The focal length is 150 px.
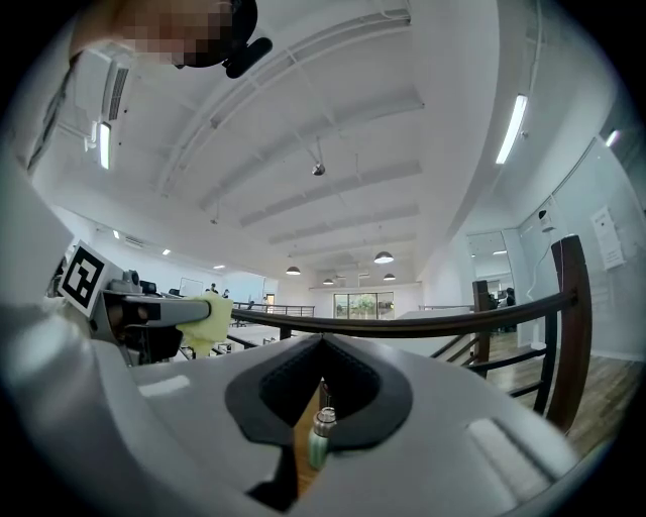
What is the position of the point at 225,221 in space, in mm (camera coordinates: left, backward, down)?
(3044, -4319, -1177)

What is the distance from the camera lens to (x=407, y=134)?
204.6cm

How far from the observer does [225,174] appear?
2796 millimetres

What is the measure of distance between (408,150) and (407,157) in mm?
145

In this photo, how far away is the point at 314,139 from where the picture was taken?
2.281m

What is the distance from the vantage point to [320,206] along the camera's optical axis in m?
3.997

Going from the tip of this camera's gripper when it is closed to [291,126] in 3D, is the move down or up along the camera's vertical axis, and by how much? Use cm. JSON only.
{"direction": "up", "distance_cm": 220.9}

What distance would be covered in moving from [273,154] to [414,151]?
2754mm

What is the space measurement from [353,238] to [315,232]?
139.0 cm

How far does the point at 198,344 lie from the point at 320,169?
2333 mm

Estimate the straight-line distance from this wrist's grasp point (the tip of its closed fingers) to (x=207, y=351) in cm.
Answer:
16.9

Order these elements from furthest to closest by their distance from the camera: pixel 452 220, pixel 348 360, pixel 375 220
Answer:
pixel 375 220, pixel 452 220, pixel 348 360

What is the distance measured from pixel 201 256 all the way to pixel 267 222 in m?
2.267

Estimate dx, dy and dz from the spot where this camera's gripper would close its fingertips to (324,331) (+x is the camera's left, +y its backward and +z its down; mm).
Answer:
(-22, -623, 317)

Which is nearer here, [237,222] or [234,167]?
[234,167]

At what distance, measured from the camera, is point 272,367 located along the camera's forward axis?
0.060 m

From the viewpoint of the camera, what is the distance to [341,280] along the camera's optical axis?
21.815ft

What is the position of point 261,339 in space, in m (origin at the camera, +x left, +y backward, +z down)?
(1.852, -4.253, 2.527)

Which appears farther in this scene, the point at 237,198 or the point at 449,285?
the point at 237,198

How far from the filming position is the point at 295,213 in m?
4.281

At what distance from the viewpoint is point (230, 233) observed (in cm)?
450.6

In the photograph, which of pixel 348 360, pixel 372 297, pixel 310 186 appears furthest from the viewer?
pixel 372 297

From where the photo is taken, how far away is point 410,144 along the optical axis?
2229 millimetres

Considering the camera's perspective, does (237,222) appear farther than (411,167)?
Yes

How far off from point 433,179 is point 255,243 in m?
5.325

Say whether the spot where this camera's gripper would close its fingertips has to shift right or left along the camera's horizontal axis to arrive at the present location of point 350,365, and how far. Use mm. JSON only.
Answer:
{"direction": "right", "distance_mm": 23}

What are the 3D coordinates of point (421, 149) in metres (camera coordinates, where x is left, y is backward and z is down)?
(-1.900, -2.230, -2.069)
